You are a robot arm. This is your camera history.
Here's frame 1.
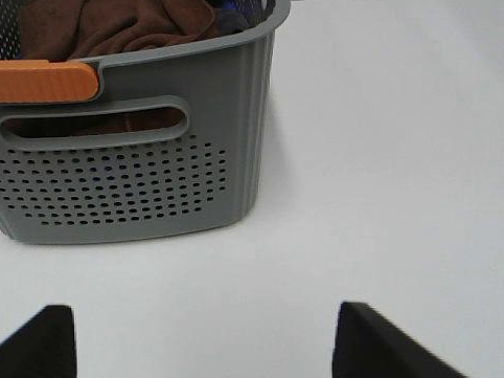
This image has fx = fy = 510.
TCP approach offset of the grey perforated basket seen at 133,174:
26 cm.
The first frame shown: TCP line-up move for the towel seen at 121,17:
7 cm to the left / 6 cm up.
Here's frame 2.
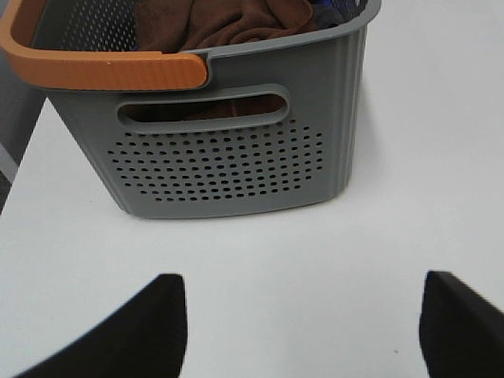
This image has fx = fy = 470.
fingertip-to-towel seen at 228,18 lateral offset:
7 cm to the left.
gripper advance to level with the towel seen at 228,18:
40 cm.
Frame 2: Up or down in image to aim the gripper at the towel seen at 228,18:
Up.
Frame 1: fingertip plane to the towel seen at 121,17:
41 cm.
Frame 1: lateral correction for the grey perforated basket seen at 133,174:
Left.
